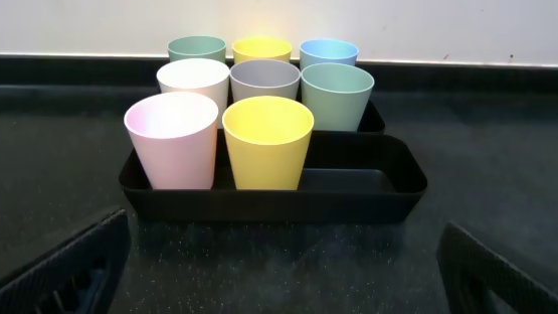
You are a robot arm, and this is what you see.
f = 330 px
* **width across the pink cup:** 6.5 centimeters
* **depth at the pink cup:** 24.1 centimeters
